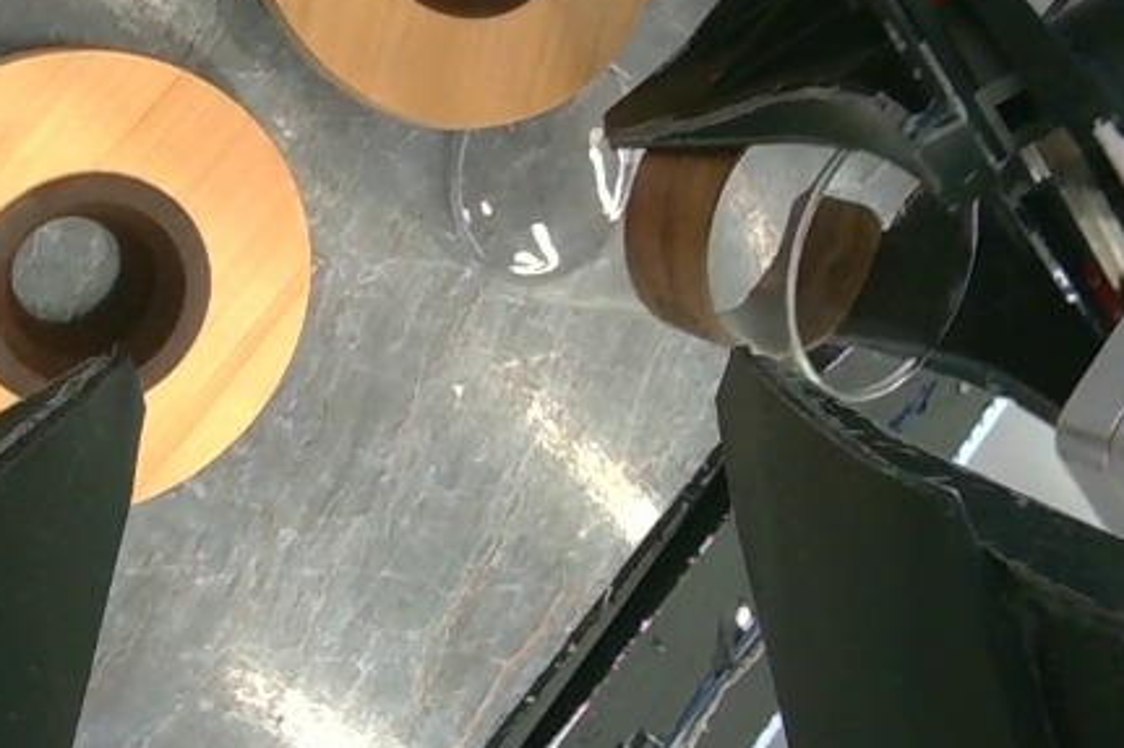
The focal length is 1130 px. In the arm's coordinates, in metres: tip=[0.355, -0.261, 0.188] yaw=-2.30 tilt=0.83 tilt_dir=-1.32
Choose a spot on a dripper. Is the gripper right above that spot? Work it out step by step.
Dripper: at (817, 272)
Spot straight below the gripper: (107, 193)
Gap right in the picture ≈ 0.136 m
Gap up in the picture ≈ -0.015 m
Picture right, in the arm's axes = (cos(yaw), sin(yaw)) = (cos(-2.30), sin(-2.30)) = (-0.666, -0.746)
Picture up, in the arm's axes = (-sin(yaw), cos(yaw)) = (0.746, -0.666)
Move = gap right · picture right + gap up · picture up = 0.136 · (-0.666, -0.746) + (-0.015) · (0.746, -0.666) = (-0.102, -0.091) m
Target = tip + move = (0.355, -0.261) + (-0.102, -0.091) = (0.253, -0.352) m
Distance to move = √((-0.102)² + (-0.091)²) = 0.137 m
Lined up (within 0.02 m)? 0.137 ≥ 0.02, so no
